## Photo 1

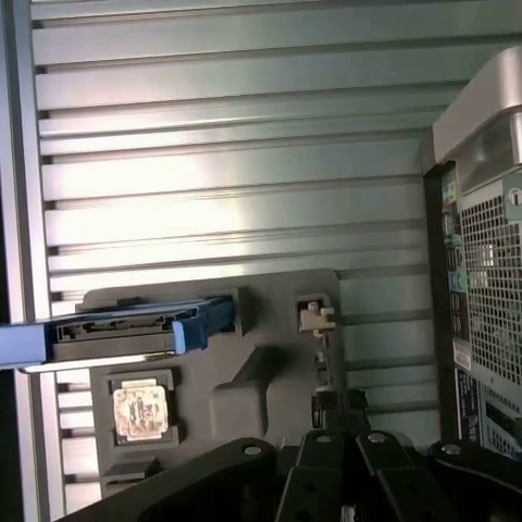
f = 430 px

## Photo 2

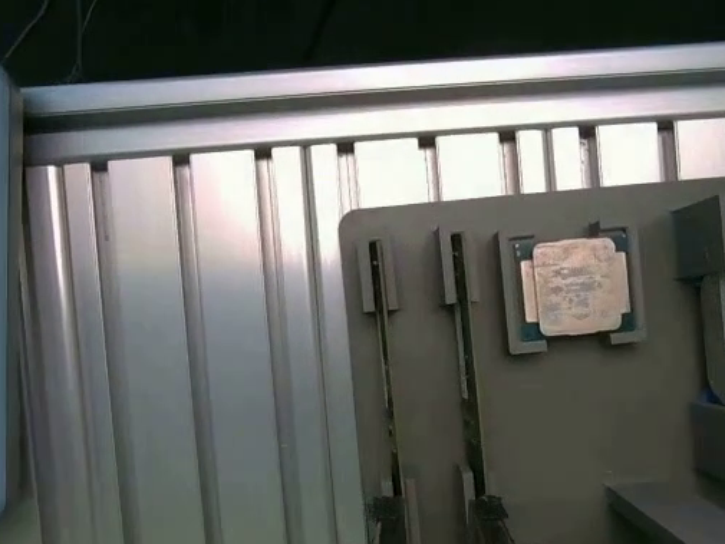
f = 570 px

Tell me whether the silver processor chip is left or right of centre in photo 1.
left
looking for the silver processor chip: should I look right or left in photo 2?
right
